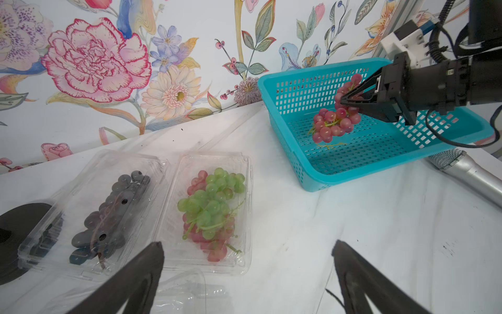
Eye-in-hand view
Input: To get the silver microphone more centred, should the arm rotate the camera a bit right?
Output: yes
Input: Suppose the picture is shown in a mirror. Does the silver microphone then appear on the right?
Output: no
